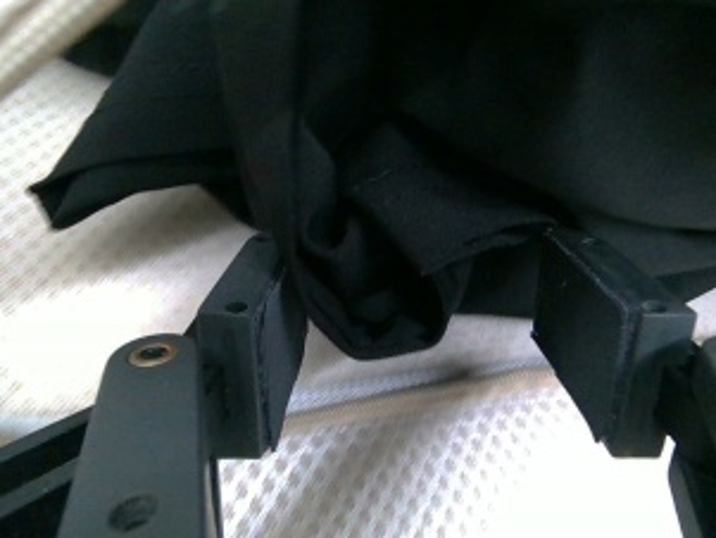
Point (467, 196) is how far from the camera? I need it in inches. About 4.0 in.
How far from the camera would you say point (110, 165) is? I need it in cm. About 10.9 cm.
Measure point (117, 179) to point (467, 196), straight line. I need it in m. About 0.072 m.
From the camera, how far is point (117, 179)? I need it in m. About 0.109 m.
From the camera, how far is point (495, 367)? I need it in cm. About 13.7 cm.
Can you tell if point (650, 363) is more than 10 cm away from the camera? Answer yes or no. No.
